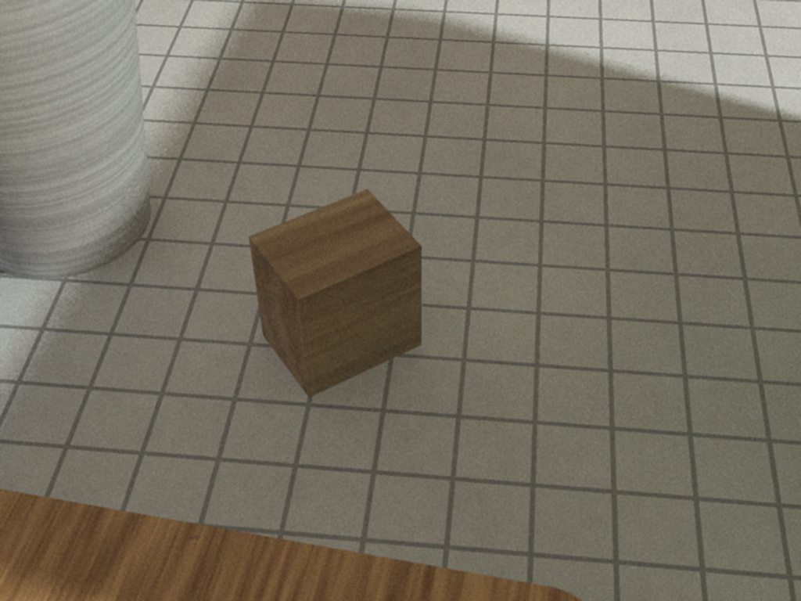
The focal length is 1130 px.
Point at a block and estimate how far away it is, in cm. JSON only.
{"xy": [338, 290], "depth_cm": 26.9}
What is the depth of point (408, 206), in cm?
34.1
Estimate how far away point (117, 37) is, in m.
0.280
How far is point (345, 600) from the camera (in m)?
0.247
